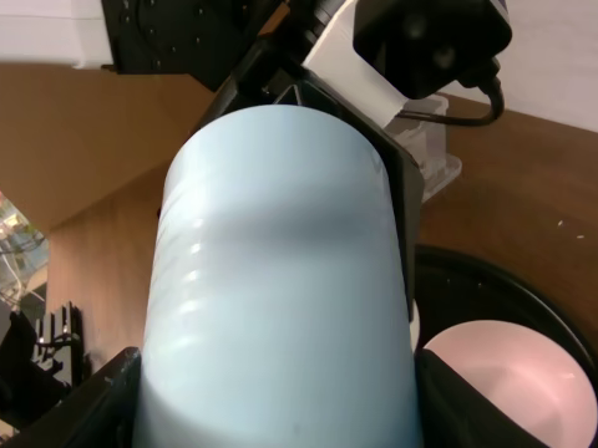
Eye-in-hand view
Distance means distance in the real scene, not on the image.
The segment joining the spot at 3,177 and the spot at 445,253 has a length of 81.7 cm.
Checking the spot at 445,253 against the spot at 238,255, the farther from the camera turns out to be the spot at 445,253.
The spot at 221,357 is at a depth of 7.4 cm.
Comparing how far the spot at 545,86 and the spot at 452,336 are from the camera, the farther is the spot at 545,86.
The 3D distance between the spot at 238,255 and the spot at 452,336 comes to 32.0 cm.
